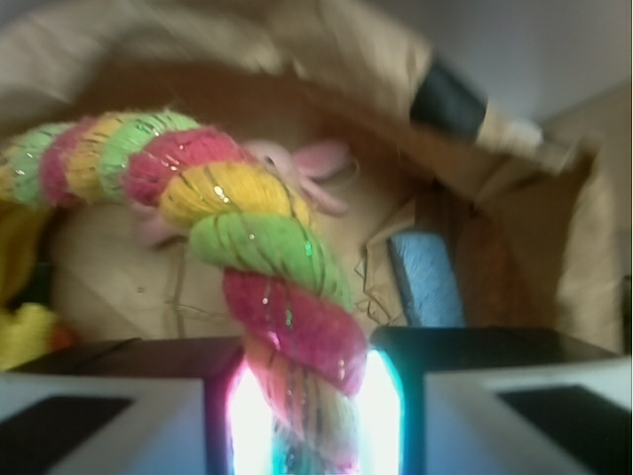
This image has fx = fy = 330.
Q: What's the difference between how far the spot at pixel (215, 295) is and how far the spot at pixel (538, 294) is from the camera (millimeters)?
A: 74 mm
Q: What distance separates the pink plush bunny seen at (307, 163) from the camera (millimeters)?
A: 167 mm
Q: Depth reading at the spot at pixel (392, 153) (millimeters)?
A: 183 mm
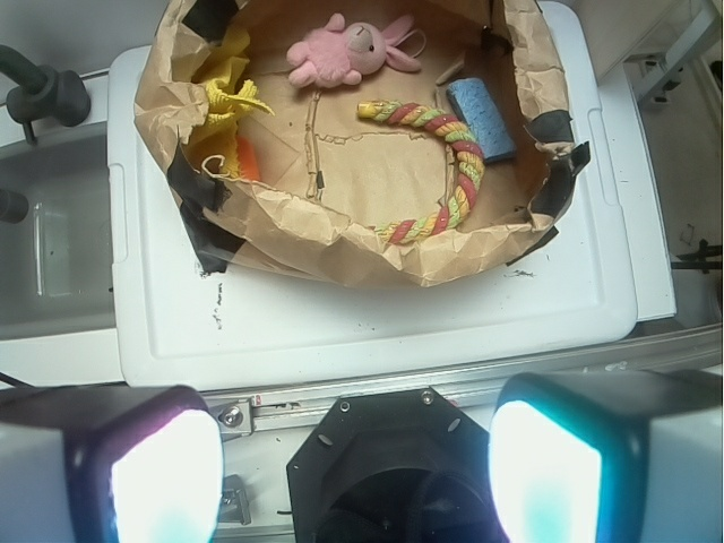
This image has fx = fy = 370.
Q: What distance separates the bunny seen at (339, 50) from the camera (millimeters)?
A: 283 mm
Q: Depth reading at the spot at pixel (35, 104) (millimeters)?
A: 281 mm
